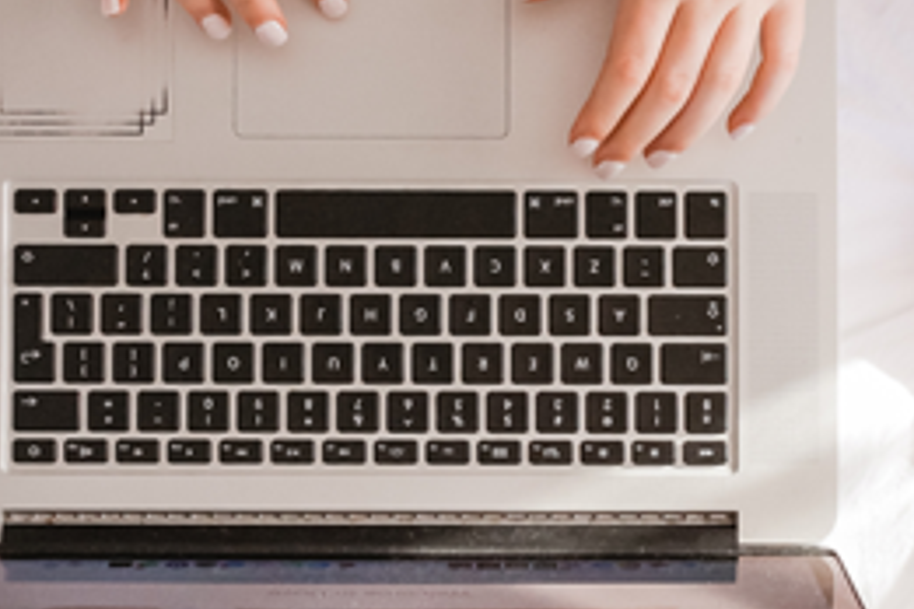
> Estimate how far from the lens the keyboard key located at (64, 264) is. Tell me briefly.
27.8 in, roughly.
> distance camera the laptop keyboard located at (372, 327)
Tell me briefly.
The camera is 27.8 in from the laptop keyboard located at (372, 327).
> Could you estimate how far the laptop hinge is from the camera? Tell me briefly.
Looks like 27.7 in.
> Estimate the camera's range to pixel (89, 463). Tell me briefly.
Maybe 27.8 in.
> How far away does the laptop sit from the point where this was shot? Tell me briefly.
The laptop sits about 27.8 in away.
> Checking: how far is pixel (313, 425) from my camera right now? Tell me briefly.
Around 27.8 in.
> Let me check the distance from the laptop located at (348, 383) to the laptop keyboard located at (372, 327). Tell me briefly.
Close to 0.9 in.
